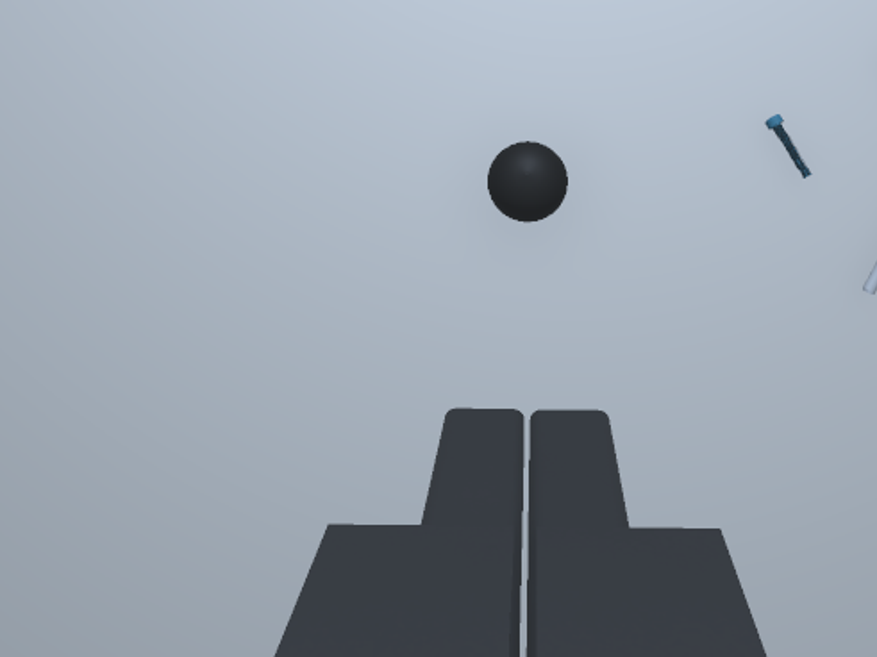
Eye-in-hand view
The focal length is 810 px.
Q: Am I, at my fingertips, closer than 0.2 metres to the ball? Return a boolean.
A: false
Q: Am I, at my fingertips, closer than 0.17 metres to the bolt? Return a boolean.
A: false
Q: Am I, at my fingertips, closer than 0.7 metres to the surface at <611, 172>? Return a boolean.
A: true
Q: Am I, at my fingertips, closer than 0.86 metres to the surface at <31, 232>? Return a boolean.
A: true
